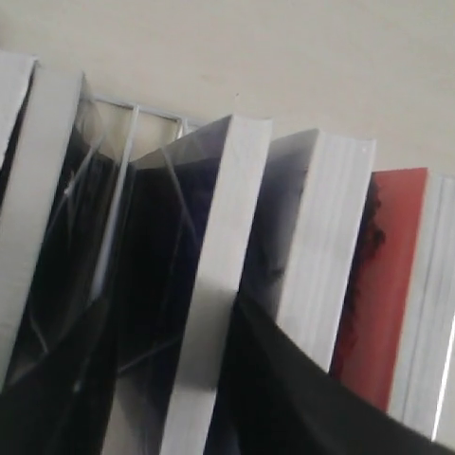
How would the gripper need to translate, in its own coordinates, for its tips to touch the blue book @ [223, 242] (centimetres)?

Right by 1.2 centimeters / up by 2.1 centimeters / forward by 0.9 centimeters

